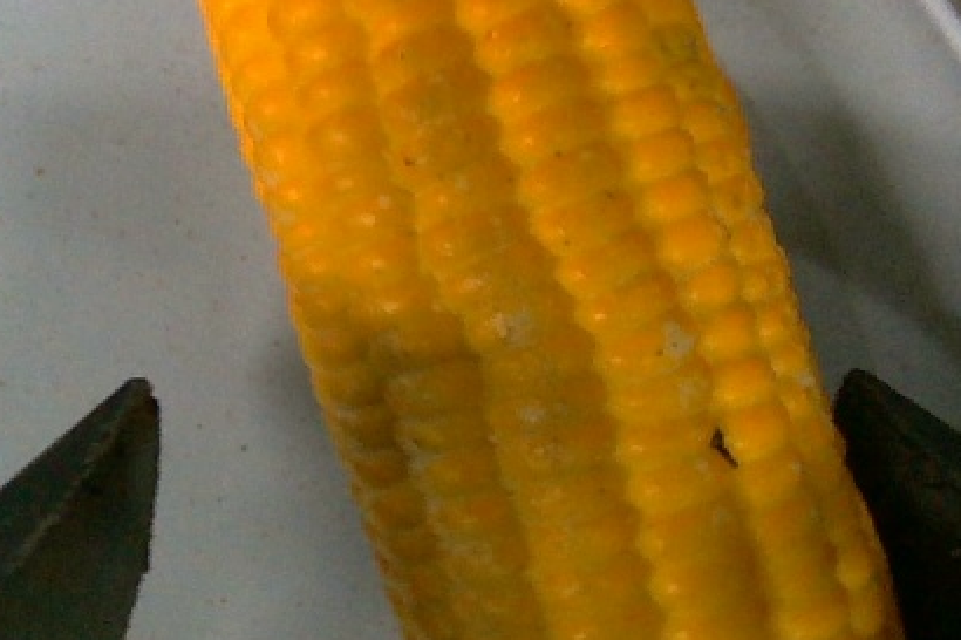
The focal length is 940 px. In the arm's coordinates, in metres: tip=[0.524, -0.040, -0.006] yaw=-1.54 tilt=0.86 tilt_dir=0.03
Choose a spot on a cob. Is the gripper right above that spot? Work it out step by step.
Cob: pixel (533, 298)
Where the gripper would land: (491, 400)
Offset right in the image ≈ 0.000 m
Offset up in the image ≈ 0.004 m
Image right, in the arm's axes = (cos(yaw), sin(yaw)) = (cos(-1.54), sin(-1.54)) = (0.031, -1.000)
Image up, in the arm's axes = (-sin(yaw), cos(yaw)) = (1.000, 0.031)
Move = offset right × image right + offset up × image up = 0.000 × (0.031, -1.000) + 0.004 × (1.000, 0.031) = (0.004, 0.000) m
Target = tip + move = (0.524, -0.040) + (0.004, 0.000) = (0.528, -0.040) m
Distance to move = √(0.004² + 0.000²) = 0.004 m
Lined up (within 0.02 m)? 0.004 < 0.02, so yes
